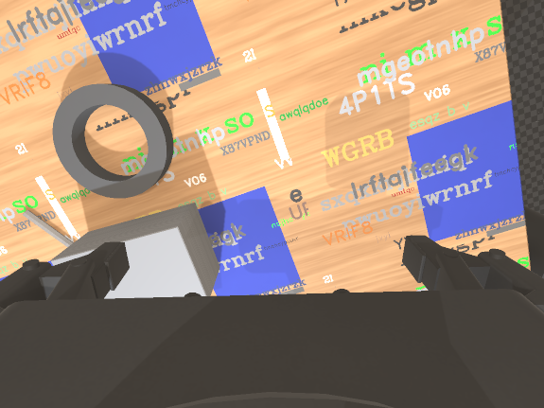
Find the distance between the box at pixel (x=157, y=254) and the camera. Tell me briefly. 0.320 m, roughly.
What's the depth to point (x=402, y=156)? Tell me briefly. 0.356 m.
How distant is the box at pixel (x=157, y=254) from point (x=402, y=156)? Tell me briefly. Around 0.271 m.
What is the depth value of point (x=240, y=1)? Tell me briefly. Maybe 0.312 m.
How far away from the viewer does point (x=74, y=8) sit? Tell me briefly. The camera is 0.316 m from point (x=74, y=8).
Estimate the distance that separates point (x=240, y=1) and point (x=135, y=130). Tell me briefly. 0.163 m or so.
